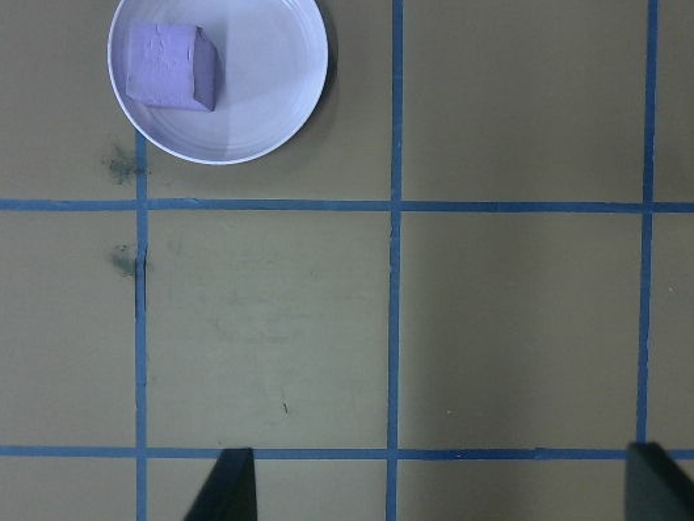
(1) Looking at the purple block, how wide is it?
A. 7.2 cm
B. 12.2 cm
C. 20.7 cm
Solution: A.
